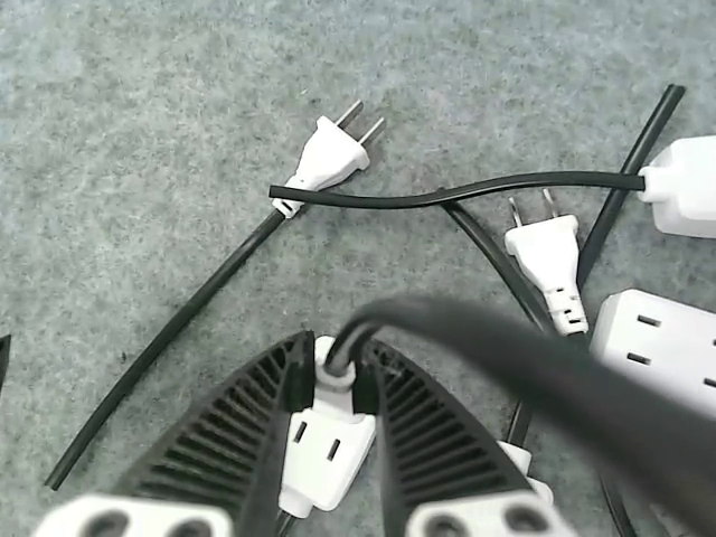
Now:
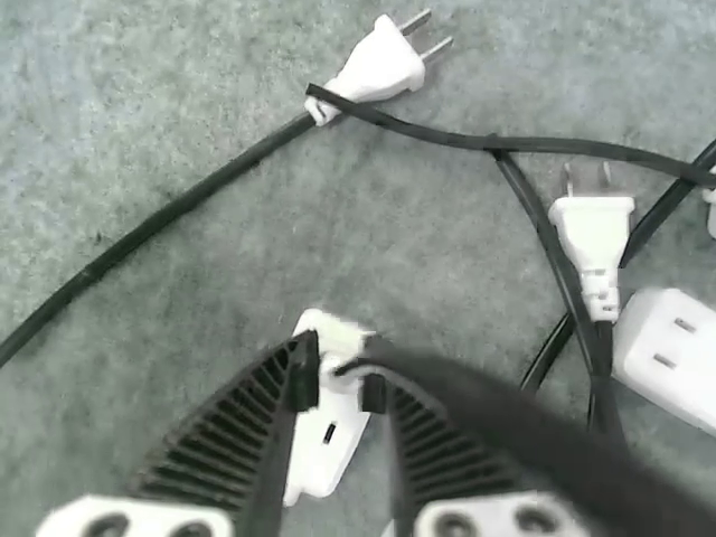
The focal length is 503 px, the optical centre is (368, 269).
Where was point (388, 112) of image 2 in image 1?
[346, 192]
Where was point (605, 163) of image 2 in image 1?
[545, 190]
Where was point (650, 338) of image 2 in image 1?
[619, 339]
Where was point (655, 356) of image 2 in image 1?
[628, 356]
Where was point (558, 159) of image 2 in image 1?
[504, 195]
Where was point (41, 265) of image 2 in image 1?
[81, 390]
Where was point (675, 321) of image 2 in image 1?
[638, 319]
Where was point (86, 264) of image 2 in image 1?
[117, 380]
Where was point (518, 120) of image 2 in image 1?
[461, 170]
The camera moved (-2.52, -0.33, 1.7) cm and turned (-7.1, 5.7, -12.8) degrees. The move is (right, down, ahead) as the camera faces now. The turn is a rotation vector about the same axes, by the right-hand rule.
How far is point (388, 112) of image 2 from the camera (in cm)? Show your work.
Same point in image 1: (346, 192)
Lens distortion: small
Corrected for the turn = (346, 192) rotated by (7.1, -5.7, 12.8) degrees = (320, 117)
Parallax in x = 320 - 388 = -68 px
Pixels from centre = 320 - 368 = -48 px
Depth = (focal length × move right - pixels from centre × move ahead) / parallax = (503 × (-2.52) - (-48) × 1.7) / (-68) = (-1267.56 - (-81.6)) / (-68) = -1185.96 / (-68) = 17.4 cm
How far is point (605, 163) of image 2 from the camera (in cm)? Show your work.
Same point in image 1: (545, 190)
Lens distortion: small
Corrected for the turn = (545, 190) rotated by (7.1, -5.7, 12.8) degrees = (514, 164)
Parallax in x = 514 - 605 = -91 px
Pixels from centre = 514 - 368 = 146 px
Depth = (focal length × move right - pixels from centre × move ahead) / parallax = (503 × (-2.52) - 146 × 1.7) / (-91) = (-1267.56 - 248.2) / (-91) = -1515.76 / (-91) = 16.7 cm
